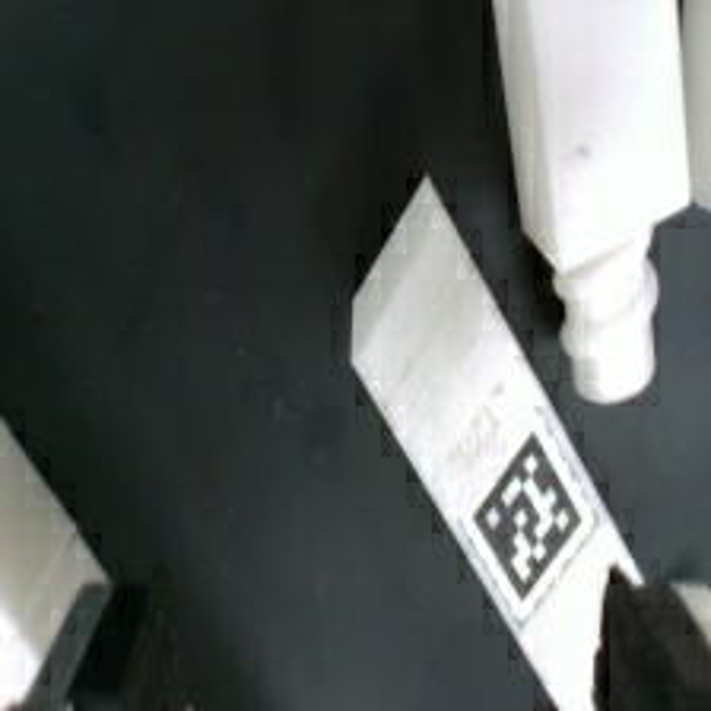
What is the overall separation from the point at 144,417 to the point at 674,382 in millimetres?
164

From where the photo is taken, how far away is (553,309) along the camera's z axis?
151 mm

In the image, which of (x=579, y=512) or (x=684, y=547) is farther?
(x=684, y=547)

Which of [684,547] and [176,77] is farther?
[684,547]

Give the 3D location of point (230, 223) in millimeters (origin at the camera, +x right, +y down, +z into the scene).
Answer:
(-38, -21, 146)

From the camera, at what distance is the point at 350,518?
16.4cm

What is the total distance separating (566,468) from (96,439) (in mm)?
139

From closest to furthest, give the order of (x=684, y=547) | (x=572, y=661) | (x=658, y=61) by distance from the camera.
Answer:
1. (x=658, y=61)
2. (x=572, y=661)
3. (x=684, y=547)

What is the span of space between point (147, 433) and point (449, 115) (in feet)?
0.35

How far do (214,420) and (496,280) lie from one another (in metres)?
0.09

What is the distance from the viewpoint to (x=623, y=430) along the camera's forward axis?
0.16 meters

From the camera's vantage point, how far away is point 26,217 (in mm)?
146

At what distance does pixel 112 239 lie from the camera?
0.482 ft

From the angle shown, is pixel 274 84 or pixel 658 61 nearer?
pixel 658 61

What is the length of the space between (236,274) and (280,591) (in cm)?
6.3

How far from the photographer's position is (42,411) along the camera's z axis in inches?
6.18

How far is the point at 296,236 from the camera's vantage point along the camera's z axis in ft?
0.48

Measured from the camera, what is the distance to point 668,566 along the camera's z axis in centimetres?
16.7

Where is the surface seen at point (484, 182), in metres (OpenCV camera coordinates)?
(0.035, -0.027, 0.144)

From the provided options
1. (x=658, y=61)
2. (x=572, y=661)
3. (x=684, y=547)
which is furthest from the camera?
(x=684, y=547)

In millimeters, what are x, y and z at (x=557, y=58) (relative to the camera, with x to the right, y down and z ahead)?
(43, -36, 110)

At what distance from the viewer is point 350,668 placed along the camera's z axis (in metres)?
0.17

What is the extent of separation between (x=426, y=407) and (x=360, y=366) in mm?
18
